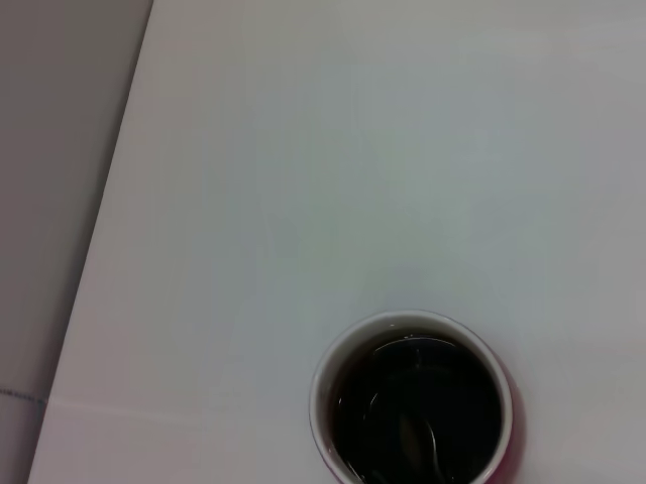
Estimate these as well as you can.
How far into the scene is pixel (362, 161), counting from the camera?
0.387 metres.

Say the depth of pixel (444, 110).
0.386 metres.

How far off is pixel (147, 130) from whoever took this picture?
0.443 metres.

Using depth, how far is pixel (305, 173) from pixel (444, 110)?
0.096 metres.

